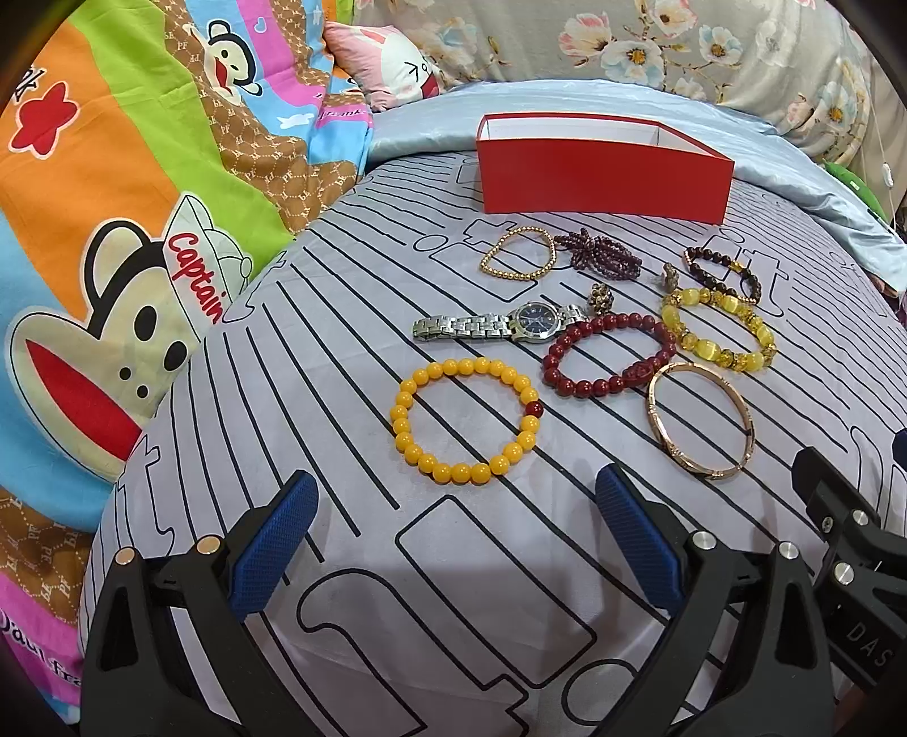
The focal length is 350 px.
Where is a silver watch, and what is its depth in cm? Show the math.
Pixel: (537, 321)
Endpoints: (415, 322), (575, 322)
Size in pixels = 575 - 415 = 160 px
Real size ≈ 8.4 cm
Distance from the camera = focal length · real size / size in pixels = 350 · 8.4 / 160 = 18.4 cm
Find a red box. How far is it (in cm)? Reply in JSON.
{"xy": [539, 162], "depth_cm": 23.1}
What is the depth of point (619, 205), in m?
0.247
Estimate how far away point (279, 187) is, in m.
0.380
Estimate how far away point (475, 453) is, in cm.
13.6
